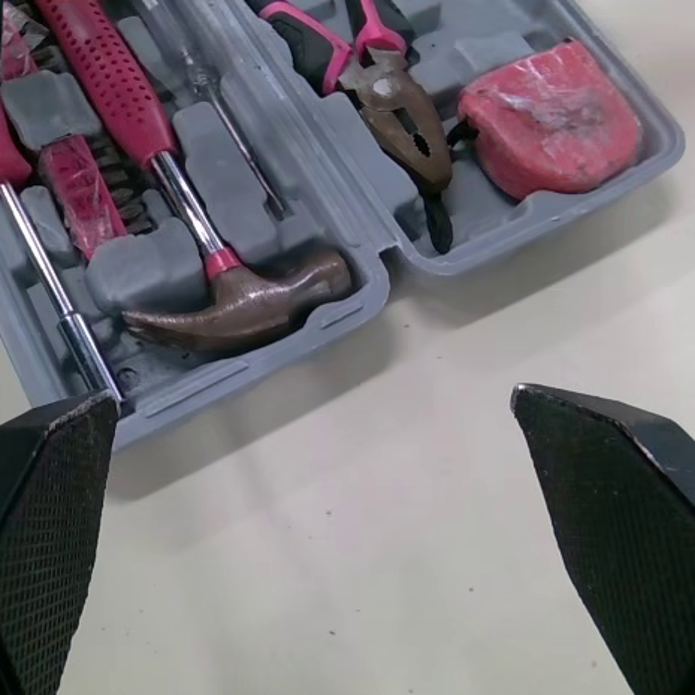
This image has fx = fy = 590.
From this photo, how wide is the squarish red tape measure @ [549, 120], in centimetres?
5.7 cm.
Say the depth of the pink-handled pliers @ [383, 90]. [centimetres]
21.3 cm.
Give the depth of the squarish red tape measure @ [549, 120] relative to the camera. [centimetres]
20.1 cm.
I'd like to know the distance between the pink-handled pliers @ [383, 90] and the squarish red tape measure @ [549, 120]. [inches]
2.3 in.
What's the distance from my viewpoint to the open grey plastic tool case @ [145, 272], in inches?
7.4 in.
